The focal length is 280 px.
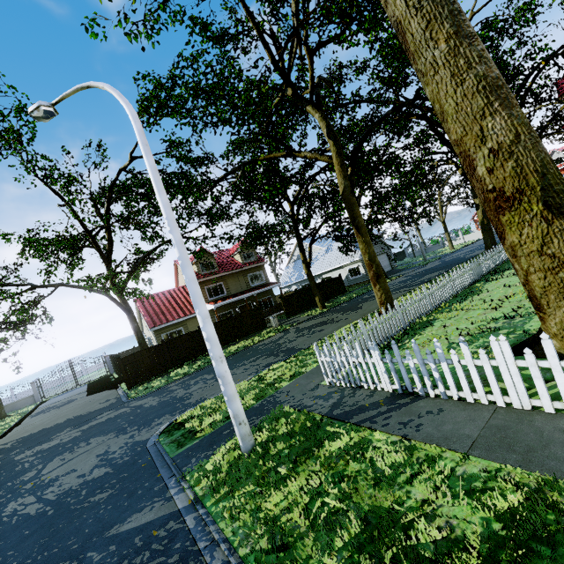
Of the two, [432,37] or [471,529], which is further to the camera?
[432,37]

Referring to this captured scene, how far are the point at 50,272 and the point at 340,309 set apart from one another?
23.7 m

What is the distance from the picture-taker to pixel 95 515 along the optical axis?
547 cm

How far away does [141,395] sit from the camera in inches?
613

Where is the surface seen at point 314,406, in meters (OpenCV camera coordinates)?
(0.75, 2.91, 6.58)

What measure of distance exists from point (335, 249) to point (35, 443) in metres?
34.2

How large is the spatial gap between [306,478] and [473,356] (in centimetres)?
445

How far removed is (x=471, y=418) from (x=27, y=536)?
8570 mm

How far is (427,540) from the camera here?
2826 mm

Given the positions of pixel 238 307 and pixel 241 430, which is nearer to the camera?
pixel 241 430

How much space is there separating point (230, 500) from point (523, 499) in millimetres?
3905

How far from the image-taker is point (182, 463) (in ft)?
20.6

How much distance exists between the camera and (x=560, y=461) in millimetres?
3115

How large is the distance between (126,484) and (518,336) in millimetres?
9337

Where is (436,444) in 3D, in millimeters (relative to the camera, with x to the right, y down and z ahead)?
(2196, 2309, 4004)

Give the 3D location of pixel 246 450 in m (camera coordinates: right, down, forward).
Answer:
(-0.71, 3.34, 5.57)

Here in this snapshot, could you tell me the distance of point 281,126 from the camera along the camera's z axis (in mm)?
18469

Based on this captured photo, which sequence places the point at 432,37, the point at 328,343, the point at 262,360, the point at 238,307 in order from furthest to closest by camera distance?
the point at 238,307, the point at 262,360, the point at 328,343, the point at 432,37

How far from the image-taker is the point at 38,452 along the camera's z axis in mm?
11391

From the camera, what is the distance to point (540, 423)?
373 centimetres

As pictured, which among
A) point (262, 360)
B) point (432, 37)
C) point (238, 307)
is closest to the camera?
point (432, 37)

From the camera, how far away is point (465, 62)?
4.62 metres

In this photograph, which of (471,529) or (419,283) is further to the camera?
(419,283)
